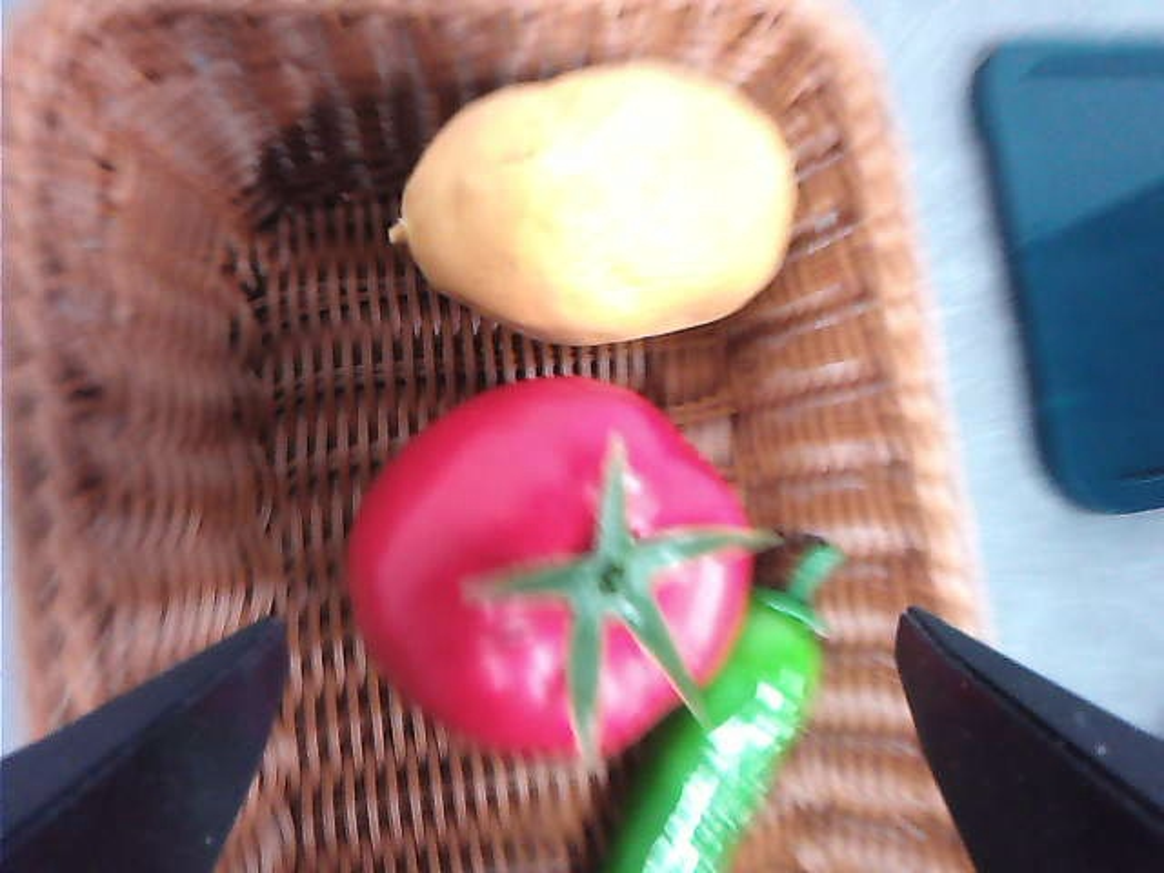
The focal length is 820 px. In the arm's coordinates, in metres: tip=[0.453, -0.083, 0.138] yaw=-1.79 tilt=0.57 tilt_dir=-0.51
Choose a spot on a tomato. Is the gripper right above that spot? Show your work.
Tomato: pixel (537, 566)
Spot straight below the gripper: (574, 628)
Offset right in the image ≈ -0.007 m
Offset up in the image ≈ 0.011 m
Image right, in the arm's axes = (cos(yaw), sin(yaw)) = (cos(-1.79), sin(-1.79)) = (-0.217, -0.976)
Image up, in the arm's axes = (-sin(yaw), cos(yaw)) = (0.976, -0.217)
Move = offset right × image right + offset up × image up = -0.007 × (-0.217, -0.976) + 0.011 × (0.976, -0.217) = (0.012, 0.004) m
Target = tip + move = (0.453, -0.083) + (0.012, 0.004) = (0.465, -0.079) m
Length of the move = √(0.012² + 0.004²) = 0.013 m
Lined up (within 0.02 m)? 0.013 < 0.02, so yes
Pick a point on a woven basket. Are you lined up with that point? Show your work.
Woven basket: pixel (166, 364)
Spot straight below the gripper: (574, 628)
Offset right in the image ≈ -0.086 m
Offset up in the image ≈ 0.058 m
Image right, in the arm's axes = (cos(yaw), sin(yaw)) = (cos(-1.79), sin(-1.79)) = (-0.217, -0.976)
Image up, in the arm's axes = (-sin(yaw), cos(yaw)) = (0.976, -0.217)
Move = offset right × image right + offset up × image up = -0.086 × (-0.217, -0.976) + 0.058 × (0.976, -0.217) = (0.075, 0.071) m
Target = tip + move = (0.453, -0.083) + (0.075, 0.071) = (0.528, -0.012) m
Length of the move = √(0.075² + 0.071²) = 0.103 m
Lined up (within 0.02 m)? 0.103 ≥ 0.02, so no
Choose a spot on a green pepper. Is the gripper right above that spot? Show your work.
Green pepper: pixel (728, 737)
Spot straight below the gripper: (574, 628)
Offset right in the image ≈ 0.043 m
Offset up in the image ≈ -0.027 m
Image right, in the arm's axes = (cos(yaw), sin(yaw)) = (cos(-1.79), sin(-1.79)) = (-0.217, -0.976)
Image up, in the arm's axes = (-sin(yaw), cos(yaw)) = (0.976, -0.217)
Move = offset right × image right + offset up × image up = 0.043 × (-0.217, -0.976) + (-0.027) × (0.976, -0.217) = (-0.036, -0.036) m
Target = tip + move = (0.453, -0.083) + (-0.036, -0.036) = (0.417, -0.119) m
Length of the move = √((-0.036)² + (-0.036)²) = 0.051 m
Lined up (within 0.02 m)? 0.051 ≥ 0.02, so no
